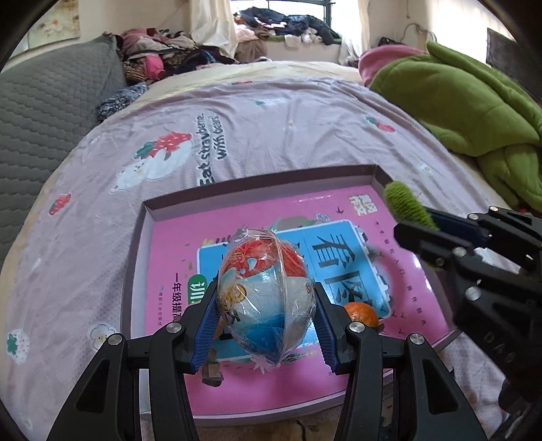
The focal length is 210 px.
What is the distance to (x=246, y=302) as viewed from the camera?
0.086 metres

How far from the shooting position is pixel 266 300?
85 millimetres

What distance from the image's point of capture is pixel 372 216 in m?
0.220

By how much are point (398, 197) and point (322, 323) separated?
0.307ft

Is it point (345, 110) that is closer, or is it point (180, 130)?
point (180, 130)

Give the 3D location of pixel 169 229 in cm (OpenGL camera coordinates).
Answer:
(-11.2, 0.3, -22.0)

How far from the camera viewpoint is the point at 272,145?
0.314 meters

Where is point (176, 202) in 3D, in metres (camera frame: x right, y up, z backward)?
(-0.105, 0.034, -0.224)

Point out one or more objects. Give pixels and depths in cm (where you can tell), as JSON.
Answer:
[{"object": "ring", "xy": [406, 203]}, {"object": "lilac bedspread", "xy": [271, 129], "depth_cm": 34.5}, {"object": "shallow pink box lid", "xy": [162, 244], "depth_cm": 21.0}, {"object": "small orange", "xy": [360, 313], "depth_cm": 13.2}, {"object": "green blanket", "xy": [467, 101]}]

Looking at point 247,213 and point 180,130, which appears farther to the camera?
point 180,130

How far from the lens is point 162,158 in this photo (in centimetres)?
30.8

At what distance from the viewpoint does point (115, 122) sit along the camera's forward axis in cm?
48.1

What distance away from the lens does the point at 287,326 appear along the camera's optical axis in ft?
0.274

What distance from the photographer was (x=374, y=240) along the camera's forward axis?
20.2cm

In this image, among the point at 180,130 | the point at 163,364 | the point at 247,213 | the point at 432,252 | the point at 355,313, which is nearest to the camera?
the point at 163,364

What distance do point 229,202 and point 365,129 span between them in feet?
1.024

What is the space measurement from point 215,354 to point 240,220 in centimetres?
13.7

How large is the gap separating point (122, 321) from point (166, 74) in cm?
162.9
